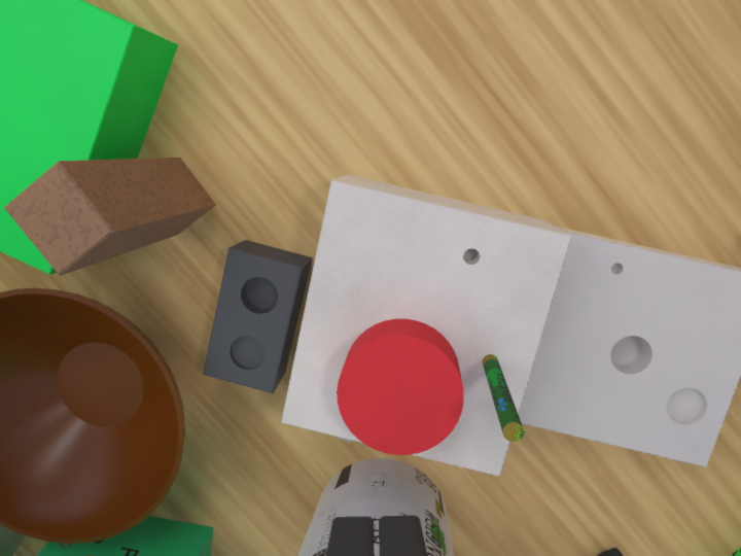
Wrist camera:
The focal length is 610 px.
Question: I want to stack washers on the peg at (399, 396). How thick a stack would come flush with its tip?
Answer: 2.3 cm

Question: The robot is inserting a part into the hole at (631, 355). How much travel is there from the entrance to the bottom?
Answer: 1.3 cm

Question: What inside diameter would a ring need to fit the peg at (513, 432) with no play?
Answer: 0.6 cm

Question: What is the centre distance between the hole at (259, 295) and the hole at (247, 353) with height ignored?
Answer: 2.8 cm

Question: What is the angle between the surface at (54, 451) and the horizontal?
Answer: 44°

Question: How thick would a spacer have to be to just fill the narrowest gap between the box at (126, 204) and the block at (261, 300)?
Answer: 2.1 cm

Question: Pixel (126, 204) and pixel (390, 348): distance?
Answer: 10.5 cm

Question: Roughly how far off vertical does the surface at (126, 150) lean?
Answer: 0°

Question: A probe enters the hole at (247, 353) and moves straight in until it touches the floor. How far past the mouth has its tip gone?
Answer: 0.3 cm

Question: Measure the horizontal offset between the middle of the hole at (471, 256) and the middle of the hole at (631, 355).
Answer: 8.9 cm

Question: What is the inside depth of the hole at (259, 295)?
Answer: 0.9 cm

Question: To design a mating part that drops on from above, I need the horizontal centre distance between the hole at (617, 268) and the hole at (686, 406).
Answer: 7.1 cm

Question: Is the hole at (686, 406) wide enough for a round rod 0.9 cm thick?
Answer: yes

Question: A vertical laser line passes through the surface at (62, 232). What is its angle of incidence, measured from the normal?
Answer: 0°

